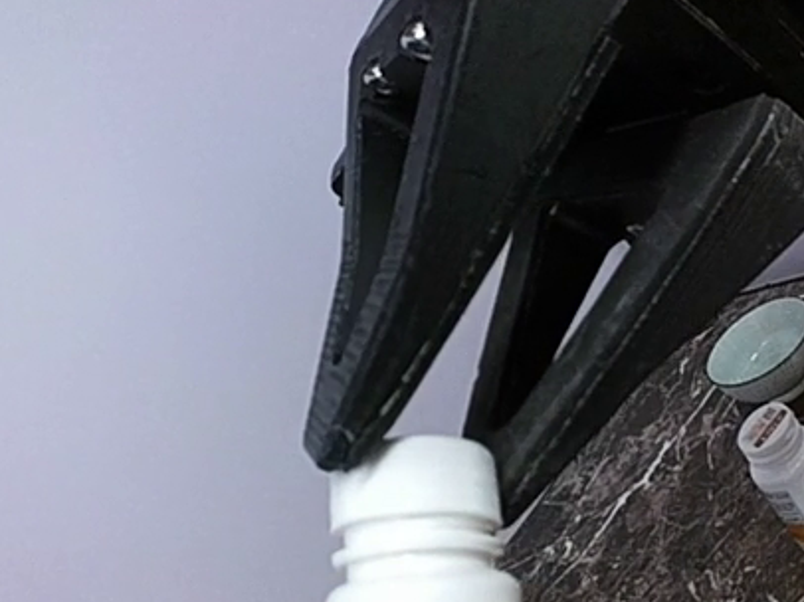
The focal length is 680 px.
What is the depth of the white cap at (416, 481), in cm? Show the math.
Real size ≈ 2.3 cm
Opposite edges: (332, 485), (496, 479)
Apparent size = √((496 − 332)² + (485 − 479)²) = 164 px
Depth = focal length × real size ÷ apparent size = 680 × 2.3 ÷ 164 = 9.5 cm
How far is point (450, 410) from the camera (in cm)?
75.0
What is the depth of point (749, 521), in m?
0.467
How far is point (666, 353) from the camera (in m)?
0.095
